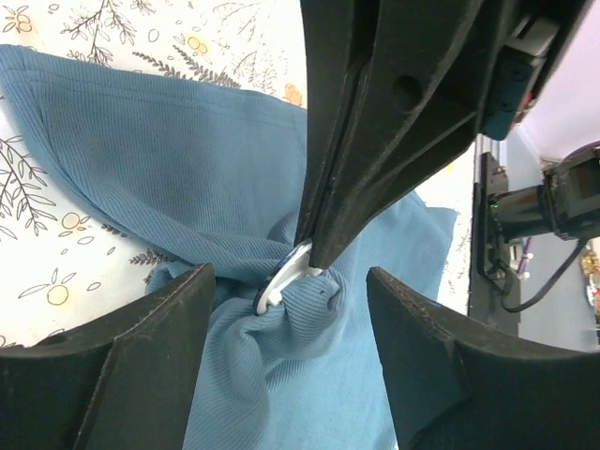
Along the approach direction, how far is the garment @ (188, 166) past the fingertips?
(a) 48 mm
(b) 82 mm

b

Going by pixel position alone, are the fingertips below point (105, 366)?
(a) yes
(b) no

b

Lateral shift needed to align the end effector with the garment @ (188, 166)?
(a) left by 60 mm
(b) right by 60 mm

a

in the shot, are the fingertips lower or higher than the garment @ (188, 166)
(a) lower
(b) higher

a

